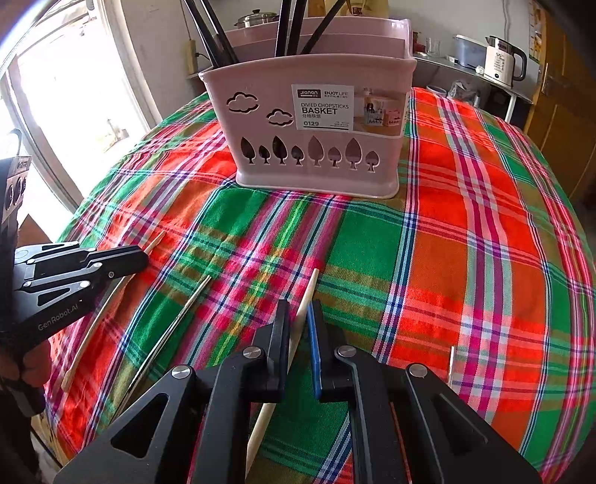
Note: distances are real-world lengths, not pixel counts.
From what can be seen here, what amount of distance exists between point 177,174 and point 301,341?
21.9 centimetres

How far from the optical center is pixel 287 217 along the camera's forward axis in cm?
17.0

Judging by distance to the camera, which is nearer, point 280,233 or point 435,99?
point 280,233

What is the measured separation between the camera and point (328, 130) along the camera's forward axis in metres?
0.143

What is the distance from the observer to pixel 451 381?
88 millimetres

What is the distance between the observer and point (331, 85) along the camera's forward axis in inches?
4.48

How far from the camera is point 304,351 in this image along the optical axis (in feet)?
0.375

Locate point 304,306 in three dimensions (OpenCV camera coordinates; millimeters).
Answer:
(4, 37, 127)

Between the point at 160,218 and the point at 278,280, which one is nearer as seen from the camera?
the point at 278,280

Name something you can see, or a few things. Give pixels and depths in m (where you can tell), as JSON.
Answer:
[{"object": "thin chopstick", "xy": [183, 312], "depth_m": 0.134}, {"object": "short pale stick", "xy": [451, 364], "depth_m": 0.094}, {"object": "plaid tablecloth", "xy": [466, 242], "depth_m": 0.136}, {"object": "pink divided chopstick basket", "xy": [317, 122], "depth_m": 0.139}, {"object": "kettle", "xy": [503, 62]}]

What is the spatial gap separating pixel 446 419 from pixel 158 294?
0.182 m

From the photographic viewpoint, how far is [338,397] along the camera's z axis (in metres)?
0.065

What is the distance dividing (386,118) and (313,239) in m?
0.094

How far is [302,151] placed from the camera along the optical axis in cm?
16.3

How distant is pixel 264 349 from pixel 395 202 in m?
0.140

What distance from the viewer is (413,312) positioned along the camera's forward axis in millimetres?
117

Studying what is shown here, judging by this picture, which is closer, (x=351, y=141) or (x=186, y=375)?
(x=186, y=375)

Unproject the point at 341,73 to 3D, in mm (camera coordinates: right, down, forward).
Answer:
(25, -98, 105)
